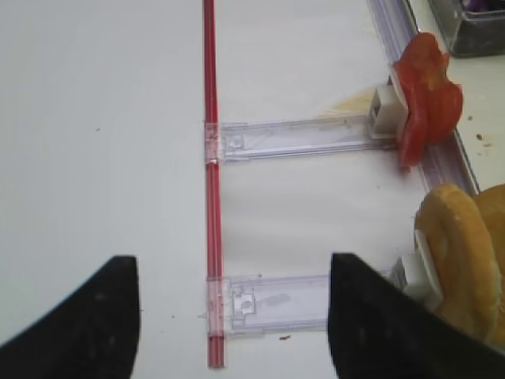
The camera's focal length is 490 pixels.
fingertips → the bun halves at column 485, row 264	167 mm
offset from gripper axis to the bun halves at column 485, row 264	right by 121 mm and down by 56 mm
